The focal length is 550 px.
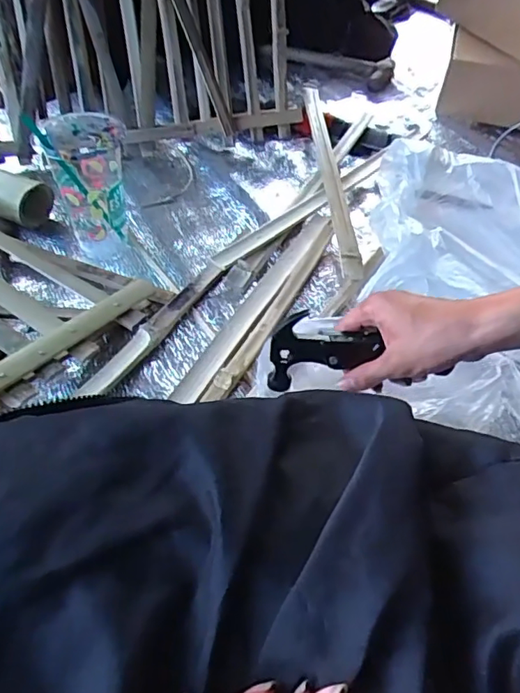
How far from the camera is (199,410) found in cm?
31.0

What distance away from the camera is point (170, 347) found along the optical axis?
576mm

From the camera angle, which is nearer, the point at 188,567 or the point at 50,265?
the point at 188,567

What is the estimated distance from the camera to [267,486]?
10.78 inches

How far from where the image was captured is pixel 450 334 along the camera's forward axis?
1.361 feet

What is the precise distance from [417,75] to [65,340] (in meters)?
0.946

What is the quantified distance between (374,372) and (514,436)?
17.4cm

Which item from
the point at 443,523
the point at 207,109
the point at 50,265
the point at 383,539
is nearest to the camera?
the point at 383,539

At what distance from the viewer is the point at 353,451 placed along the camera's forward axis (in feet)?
1.008

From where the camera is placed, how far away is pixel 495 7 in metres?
0.966

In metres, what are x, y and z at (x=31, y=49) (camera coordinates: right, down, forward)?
(-0.307, -0.400, 0.736)

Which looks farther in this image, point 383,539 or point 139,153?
point 139,153

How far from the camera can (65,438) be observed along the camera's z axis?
0.924ft

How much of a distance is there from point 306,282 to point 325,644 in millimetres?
471

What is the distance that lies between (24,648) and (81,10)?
29.78 inches

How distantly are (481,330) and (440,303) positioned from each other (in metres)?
0.043

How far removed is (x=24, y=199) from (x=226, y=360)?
34.0cm

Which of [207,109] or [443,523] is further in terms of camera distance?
[207,109]

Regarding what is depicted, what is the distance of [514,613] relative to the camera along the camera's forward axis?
232mm

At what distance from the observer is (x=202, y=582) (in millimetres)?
247

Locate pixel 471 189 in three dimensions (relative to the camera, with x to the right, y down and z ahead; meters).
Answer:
(0.276, -0.205, 0.714)

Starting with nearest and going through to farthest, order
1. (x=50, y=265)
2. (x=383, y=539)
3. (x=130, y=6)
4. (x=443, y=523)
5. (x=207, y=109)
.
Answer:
(x=383, y=539) → (x=443, y=523) → (x=50, y=265) → (x=130, y=6) → (x=207, y=109)

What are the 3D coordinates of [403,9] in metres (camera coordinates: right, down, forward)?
(0.341, -0.798, 1.294)
